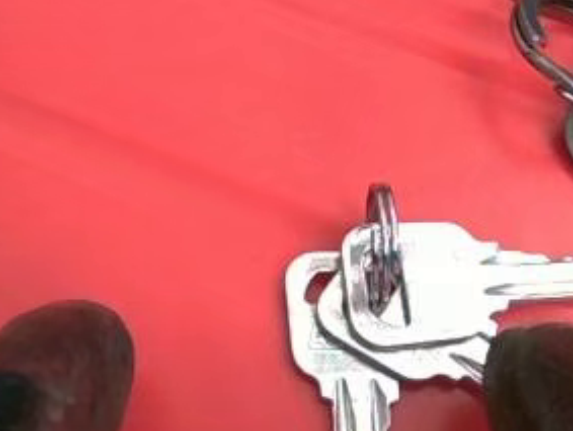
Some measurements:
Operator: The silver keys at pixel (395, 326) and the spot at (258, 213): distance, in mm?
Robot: ~28 mm
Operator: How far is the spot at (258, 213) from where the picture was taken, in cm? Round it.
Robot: ~12 cm
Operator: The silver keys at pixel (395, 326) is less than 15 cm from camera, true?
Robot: Yes
